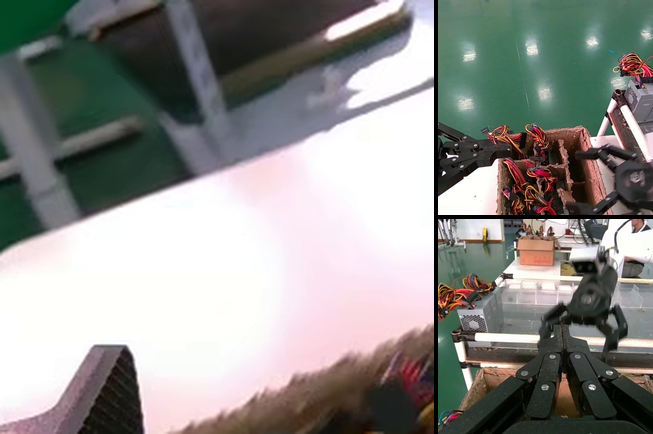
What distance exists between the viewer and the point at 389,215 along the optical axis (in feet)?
3.050

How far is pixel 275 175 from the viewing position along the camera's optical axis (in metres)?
1.054

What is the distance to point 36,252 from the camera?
1.067 metres

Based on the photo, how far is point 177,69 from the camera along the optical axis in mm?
1927

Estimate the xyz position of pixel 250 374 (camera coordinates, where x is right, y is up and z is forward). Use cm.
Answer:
(3.1, -14.0, 80.0)

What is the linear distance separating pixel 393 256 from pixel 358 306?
0.076 m

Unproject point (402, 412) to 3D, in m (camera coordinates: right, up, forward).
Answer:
(0.069, -0.073, 0.329)

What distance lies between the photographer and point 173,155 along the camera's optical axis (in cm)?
258.8

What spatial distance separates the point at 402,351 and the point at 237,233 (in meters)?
0.628

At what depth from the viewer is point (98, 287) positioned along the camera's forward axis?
0.975 metres

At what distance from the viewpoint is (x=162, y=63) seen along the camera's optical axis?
197.6 centimetres

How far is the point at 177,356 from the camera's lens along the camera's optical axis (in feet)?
2.781

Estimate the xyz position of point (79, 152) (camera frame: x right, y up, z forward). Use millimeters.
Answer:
(-376, 176, 2735)

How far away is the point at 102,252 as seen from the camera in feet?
3.371
